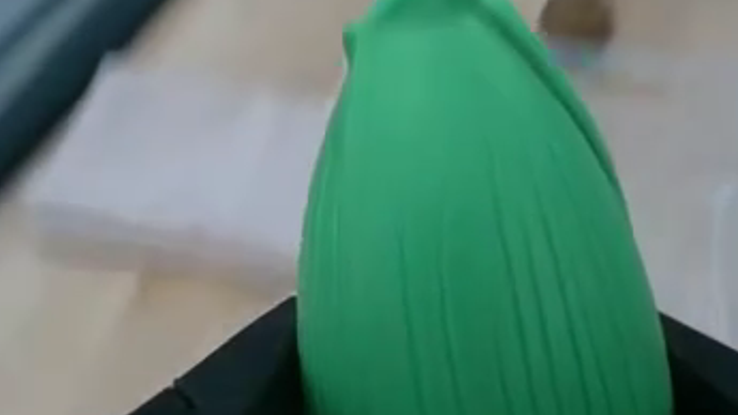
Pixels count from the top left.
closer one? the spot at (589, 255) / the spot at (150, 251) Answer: The spot at (589, 255)
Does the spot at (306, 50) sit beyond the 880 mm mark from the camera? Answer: No
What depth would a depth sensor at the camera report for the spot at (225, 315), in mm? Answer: Around 368 mm
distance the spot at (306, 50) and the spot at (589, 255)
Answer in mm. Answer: Around 452 mm
